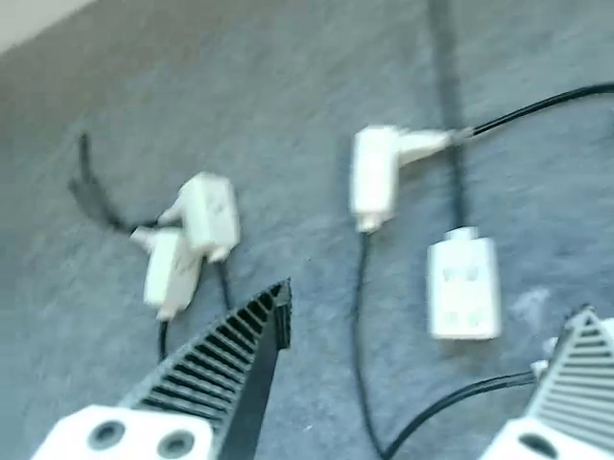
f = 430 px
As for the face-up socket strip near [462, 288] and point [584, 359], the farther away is the face-up socket strip near [462, 288].
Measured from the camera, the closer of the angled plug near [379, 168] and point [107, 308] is the angled plug near [379, 168].
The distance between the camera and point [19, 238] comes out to 17.9 inches.
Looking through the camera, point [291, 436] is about 10.4 inches away.
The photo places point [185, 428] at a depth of 3.0 inches.
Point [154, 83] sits 16.9 inches from the camera.
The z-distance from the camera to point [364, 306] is 10.6 inches.
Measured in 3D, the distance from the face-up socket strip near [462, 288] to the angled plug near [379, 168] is 3.3 inches.
